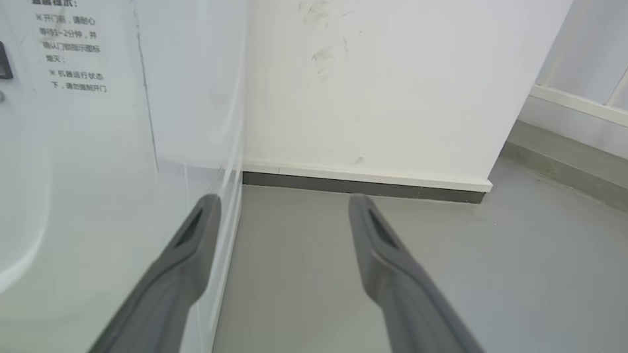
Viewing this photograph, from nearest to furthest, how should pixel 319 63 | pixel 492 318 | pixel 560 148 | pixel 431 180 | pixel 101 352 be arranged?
pixel 101 352 → pixel 492 318 → pixel 319 63 → pixel 431 180 → pixel 560 148

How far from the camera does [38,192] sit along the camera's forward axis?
0.708 feet

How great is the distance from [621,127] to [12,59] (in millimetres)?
1676

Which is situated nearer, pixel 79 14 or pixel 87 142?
pixel 79 14

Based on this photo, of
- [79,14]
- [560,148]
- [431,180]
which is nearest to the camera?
[79,14]

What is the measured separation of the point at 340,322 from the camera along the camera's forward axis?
0.598 metres

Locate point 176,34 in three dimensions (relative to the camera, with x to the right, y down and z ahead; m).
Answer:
(-0.093, -0.097, 0.216)

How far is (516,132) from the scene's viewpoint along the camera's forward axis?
1.372 m

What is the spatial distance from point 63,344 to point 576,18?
1.611m

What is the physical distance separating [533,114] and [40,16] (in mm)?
1643

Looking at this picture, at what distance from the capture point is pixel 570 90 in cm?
127.4

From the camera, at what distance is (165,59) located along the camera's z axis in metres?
0.198

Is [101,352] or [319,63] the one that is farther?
[319,63]

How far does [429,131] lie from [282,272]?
51.4 cm

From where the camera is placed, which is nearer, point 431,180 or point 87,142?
point 87,142

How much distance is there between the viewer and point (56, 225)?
0.704ft

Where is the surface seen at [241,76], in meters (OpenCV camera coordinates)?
(-0.139, -0.192, 0.618)

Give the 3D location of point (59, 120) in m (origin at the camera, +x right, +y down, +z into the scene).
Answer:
(-0.146, -0.033, 0.173)

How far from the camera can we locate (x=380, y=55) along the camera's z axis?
0.768 meters

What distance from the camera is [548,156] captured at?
1214 mm

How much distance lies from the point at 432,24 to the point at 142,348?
2.702 feet

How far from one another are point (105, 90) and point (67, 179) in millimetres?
73

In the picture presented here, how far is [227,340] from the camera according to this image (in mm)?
538
